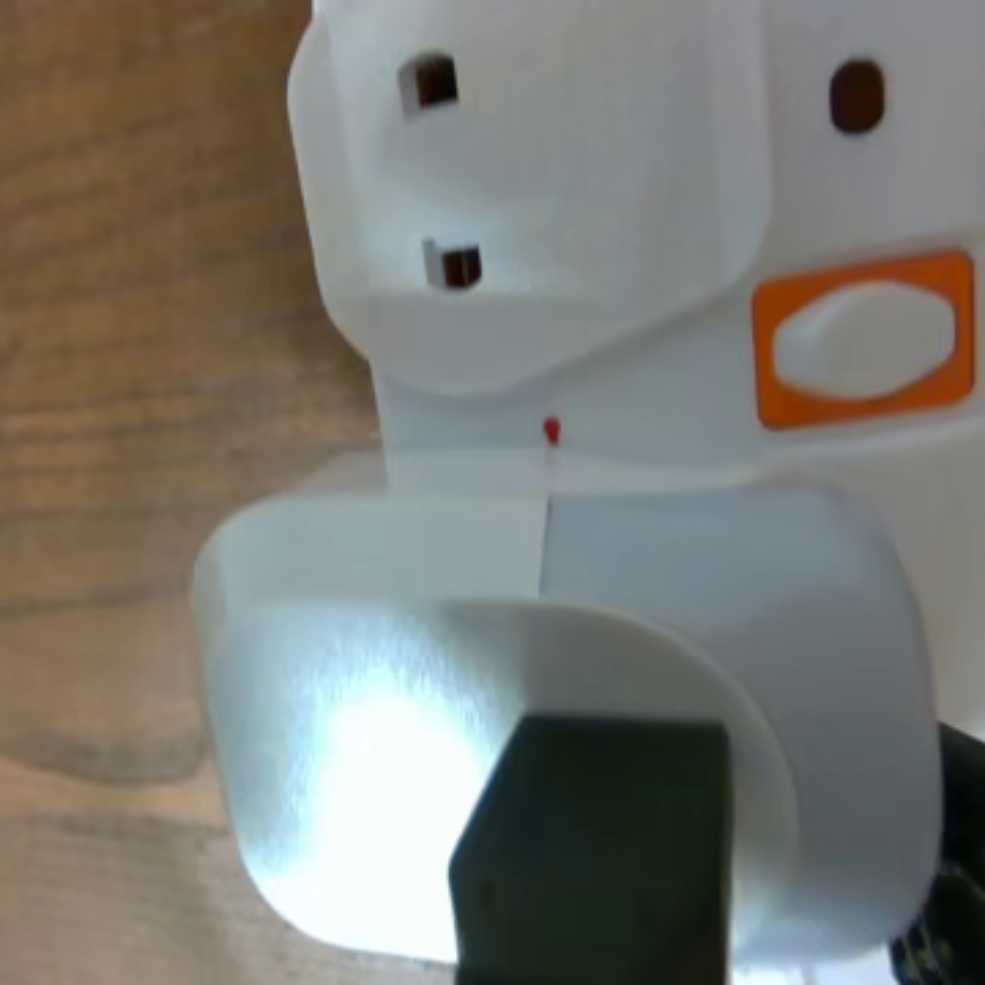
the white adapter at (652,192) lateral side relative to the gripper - right
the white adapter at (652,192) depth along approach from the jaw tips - 2 centimetres
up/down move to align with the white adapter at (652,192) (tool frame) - up 6 centimetres
